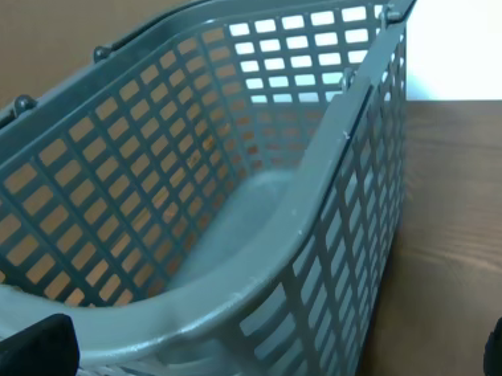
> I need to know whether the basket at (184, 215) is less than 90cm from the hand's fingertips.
yes
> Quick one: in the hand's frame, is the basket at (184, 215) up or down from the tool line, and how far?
down 17.9cm
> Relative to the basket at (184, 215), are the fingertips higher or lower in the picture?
lower
